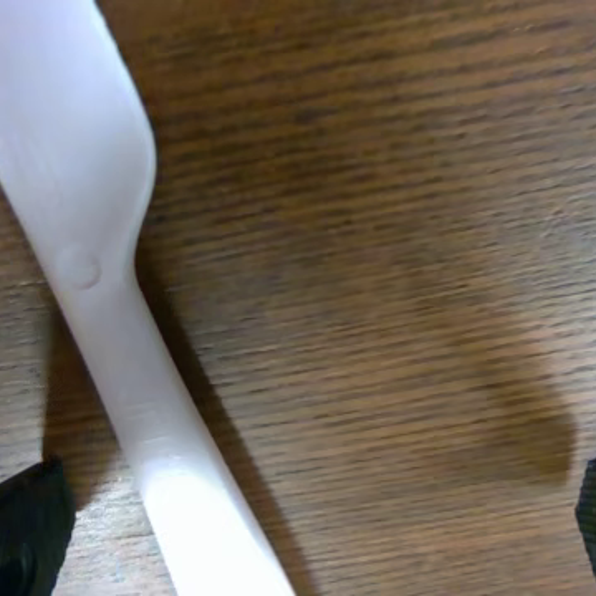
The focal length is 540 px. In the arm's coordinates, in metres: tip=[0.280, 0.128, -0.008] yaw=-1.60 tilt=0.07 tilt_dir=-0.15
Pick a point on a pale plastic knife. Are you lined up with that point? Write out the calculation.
Pale plastic knife: pixel (24, 52)
Spot straight below the gripper: (323, 481)
Offset right in the image ≈ -0.038 m
Offset up in the image ≈ 0.070 m
Image right, in the arm's axes = (cos(yaw), sin(yaw)) = (cos(-1.60), sin(-1.60)) = (-0.029, -1.000)
Image up, in the arm's axes = (-sin(yaw), cos(yaw)) = (1.000, -0.029)
Move = offset right * image right + offset up * image up = -0.038 * (-0.029, -1.000) + 0.070 * (1.000, -0.029) = (0.071, 0.036) m
Goal = tip + move = (0.280, 0.128) + (0.071, 0.036) = (0.351, 0.164) m
Distance to move = sqrt(0.071^2 + 0.036^2) = 0.080 m
Lined up (within 0.02 m)? 0.080 >= 0.02, so no
